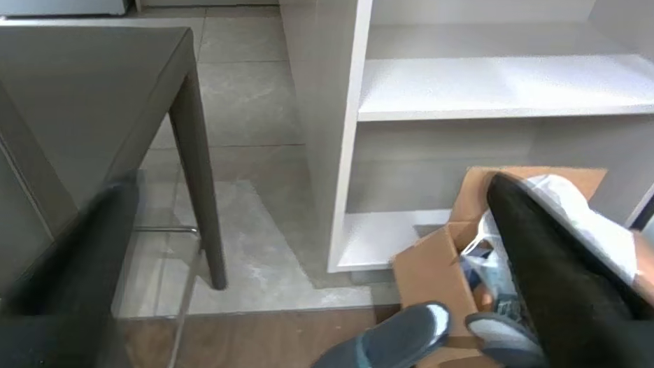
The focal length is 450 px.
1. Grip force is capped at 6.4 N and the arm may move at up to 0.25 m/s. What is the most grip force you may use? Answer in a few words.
6.4 N
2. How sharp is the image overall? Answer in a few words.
Somewhat soft and blurry
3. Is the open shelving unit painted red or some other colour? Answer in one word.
White
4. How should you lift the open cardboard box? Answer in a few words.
Keep it upright, supporting the bottom
5. How far from the camera would you say the slipper at (376,359) is (cm)?
68.8 centimetres, roughly.
